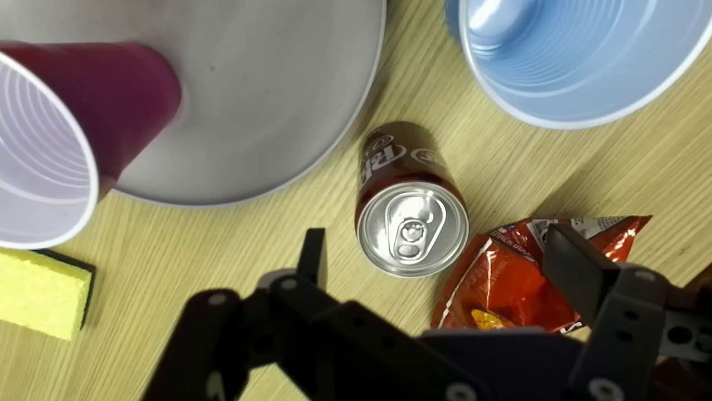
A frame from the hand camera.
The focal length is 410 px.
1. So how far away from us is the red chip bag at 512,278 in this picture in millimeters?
273 millimeters.
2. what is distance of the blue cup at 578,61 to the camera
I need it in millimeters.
200 millimeters.
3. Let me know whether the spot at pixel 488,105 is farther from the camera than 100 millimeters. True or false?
True.
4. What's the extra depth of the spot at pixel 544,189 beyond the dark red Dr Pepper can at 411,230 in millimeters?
102 millimeters.
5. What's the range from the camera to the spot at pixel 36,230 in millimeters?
188 millimeters.
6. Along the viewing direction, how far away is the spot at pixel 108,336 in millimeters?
371 millimeters.
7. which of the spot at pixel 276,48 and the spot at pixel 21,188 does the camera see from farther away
The spot at pixel 276,48.
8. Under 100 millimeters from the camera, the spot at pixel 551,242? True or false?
False.
